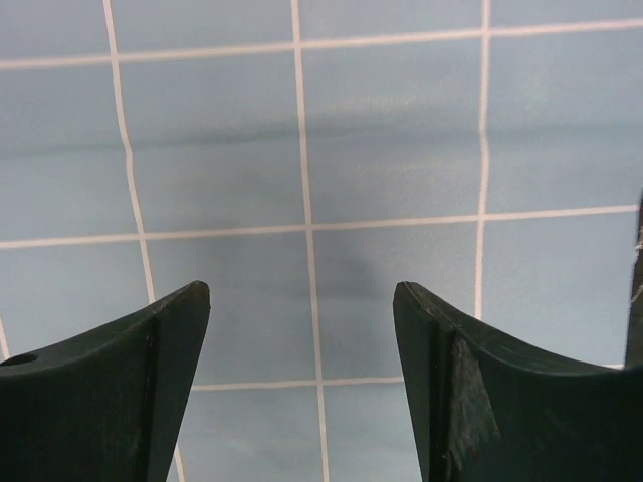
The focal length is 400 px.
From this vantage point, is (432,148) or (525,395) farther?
(432,148)

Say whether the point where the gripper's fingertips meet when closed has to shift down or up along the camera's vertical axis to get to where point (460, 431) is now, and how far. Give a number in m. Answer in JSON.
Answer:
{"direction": "down", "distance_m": 0.024}

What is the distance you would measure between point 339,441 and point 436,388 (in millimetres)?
136

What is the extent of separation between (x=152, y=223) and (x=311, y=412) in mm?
127

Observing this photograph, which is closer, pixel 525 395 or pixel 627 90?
pixel 525 395

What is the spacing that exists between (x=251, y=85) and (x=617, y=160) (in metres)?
0.17

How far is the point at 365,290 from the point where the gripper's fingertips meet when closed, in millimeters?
55

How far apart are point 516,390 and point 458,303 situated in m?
0.14

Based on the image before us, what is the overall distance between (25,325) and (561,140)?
27.9 centimetres

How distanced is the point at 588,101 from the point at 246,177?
0.520ft

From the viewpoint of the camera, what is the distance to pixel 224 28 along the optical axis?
0.562ft

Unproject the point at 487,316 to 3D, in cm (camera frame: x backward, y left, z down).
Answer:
(-19.8, -8.3, 3.6)

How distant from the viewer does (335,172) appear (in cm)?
18.4

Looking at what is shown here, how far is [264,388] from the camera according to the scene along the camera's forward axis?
0.682 feet

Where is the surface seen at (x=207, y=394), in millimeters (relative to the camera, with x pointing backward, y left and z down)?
(-209, 61, 79)

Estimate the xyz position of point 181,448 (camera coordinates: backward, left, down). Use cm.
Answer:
(-21.6, 7.8, 11.3)

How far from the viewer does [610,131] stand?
17.8 centimetres

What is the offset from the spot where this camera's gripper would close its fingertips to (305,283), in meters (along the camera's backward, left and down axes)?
(-0.046, 0.000, 0.002)

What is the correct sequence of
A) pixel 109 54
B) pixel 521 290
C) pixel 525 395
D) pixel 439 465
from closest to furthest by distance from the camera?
pixel 525 395 → pixel 439 465 → pixel 109 54 → pixel 521 290

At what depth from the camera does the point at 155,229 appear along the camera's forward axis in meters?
0.19

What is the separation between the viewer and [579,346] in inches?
7.89

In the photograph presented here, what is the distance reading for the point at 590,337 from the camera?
0.655ft

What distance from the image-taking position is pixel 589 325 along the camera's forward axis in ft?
0.65

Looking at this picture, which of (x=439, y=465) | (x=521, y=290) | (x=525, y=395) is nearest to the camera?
(x=525, y=395)

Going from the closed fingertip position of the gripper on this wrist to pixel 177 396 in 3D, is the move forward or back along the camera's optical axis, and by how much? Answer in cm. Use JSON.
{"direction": "back", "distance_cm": 3.6}

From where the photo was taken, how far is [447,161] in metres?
0.18

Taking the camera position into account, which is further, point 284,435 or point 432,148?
point 284,435
